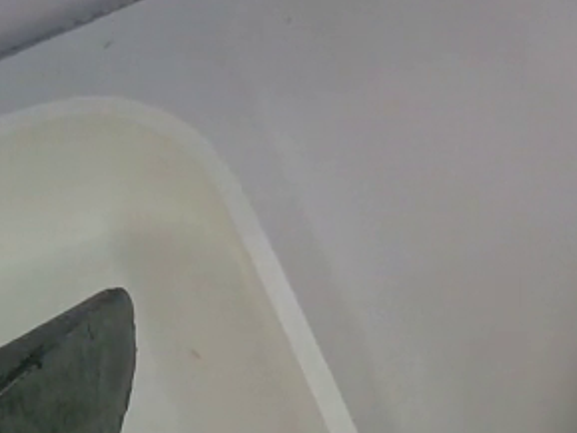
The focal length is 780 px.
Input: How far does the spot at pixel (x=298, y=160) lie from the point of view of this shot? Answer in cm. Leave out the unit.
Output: 39.0
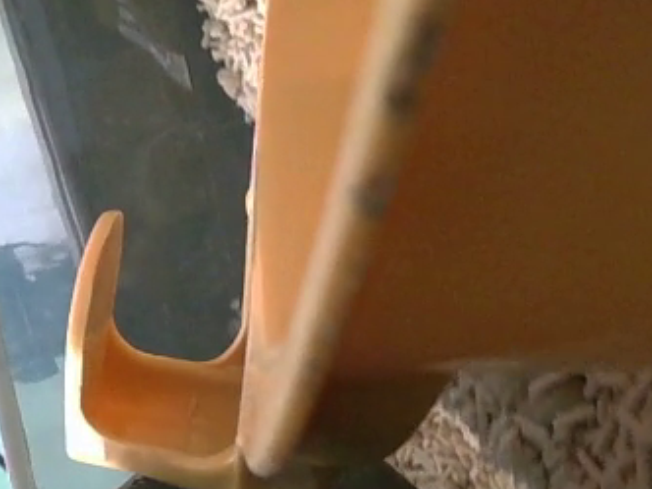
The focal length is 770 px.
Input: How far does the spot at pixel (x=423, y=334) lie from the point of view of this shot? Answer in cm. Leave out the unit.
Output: 7.4
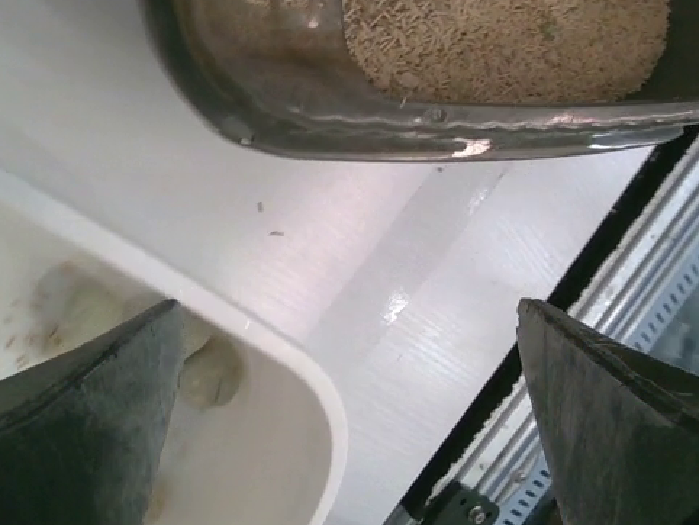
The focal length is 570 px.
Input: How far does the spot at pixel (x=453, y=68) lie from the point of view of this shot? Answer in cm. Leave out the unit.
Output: 30.4
